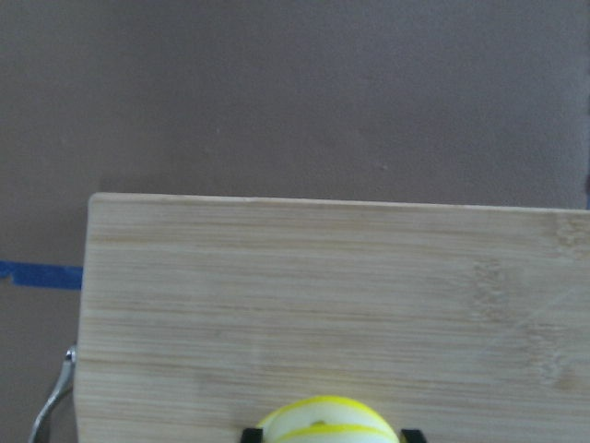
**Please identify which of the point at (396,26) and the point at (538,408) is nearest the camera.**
The point at (538,408).

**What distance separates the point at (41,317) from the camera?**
18.8 cm.

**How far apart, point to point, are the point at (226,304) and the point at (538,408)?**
12.2 cm.

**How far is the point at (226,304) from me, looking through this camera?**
16.5 cm.

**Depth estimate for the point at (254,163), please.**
18.6 cm.

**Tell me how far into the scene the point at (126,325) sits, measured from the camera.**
16.7 cm.

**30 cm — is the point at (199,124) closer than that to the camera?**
Yes.

